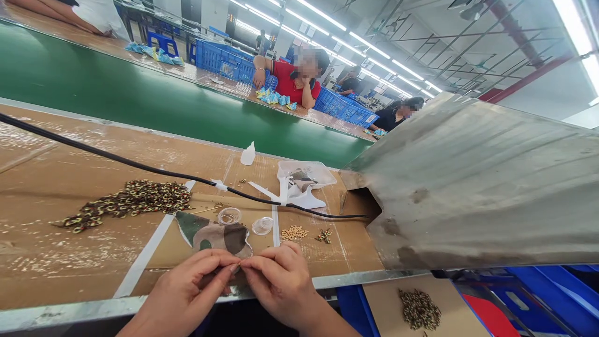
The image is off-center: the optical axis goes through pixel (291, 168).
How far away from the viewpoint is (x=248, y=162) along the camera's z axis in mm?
414

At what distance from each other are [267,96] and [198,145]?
0.756 m

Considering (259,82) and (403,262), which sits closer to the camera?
(403,262)

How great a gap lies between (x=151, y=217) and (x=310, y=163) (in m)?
0.404

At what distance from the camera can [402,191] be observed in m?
0.362

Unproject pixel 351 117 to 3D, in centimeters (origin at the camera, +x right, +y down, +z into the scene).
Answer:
(59.6, -66.6, 146.9)

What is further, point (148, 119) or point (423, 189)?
point (148, 119)

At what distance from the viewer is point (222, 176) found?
36.7 cm

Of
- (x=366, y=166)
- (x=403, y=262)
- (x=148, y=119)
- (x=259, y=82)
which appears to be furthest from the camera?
(x=259, y=82)

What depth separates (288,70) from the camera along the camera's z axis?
3.638ft

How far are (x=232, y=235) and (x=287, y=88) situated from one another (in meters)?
1.322

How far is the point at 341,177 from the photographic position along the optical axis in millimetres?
576

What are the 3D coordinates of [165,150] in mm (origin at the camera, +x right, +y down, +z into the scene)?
(-304, -58, 357)

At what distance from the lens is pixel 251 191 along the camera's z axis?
1.204ft

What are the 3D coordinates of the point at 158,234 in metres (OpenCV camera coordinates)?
(-0.208, 0.137, 0.233)

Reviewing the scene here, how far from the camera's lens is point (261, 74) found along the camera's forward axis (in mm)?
974

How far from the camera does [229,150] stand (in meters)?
0.446

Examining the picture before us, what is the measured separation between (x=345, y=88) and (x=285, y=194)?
390.1 centimetres

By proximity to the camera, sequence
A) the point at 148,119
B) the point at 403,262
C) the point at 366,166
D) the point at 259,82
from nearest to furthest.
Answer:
the point at 403,262 < the point at 366,166 < the point at 148,119 < the point at 259,82

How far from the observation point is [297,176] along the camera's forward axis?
0.396 m

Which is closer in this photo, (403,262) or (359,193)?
(403,262)

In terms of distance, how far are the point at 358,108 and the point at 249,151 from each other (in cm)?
143.1

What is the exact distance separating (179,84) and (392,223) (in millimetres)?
1185
